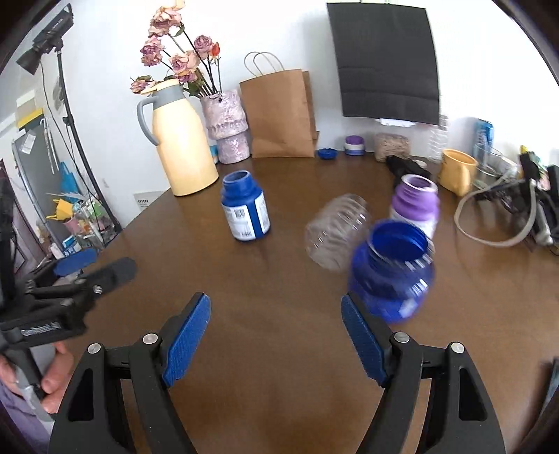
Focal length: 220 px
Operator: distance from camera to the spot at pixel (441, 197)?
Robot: 342mm.
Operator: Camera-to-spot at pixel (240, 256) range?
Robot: 311mm.
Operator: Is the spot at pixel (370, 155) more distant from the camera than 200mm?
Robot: Yes.
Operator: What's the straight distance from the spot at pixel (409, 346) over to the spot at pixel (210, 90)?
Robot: 701mm.
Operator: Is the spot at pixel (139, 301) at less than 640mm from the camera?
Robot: Yes.
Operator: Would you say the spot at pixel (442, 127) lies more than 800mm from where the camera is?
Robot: No.
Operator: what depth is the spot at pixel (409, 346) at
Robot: 62mm.
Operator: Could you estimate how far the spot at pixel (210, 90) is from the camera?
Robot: 512mm.
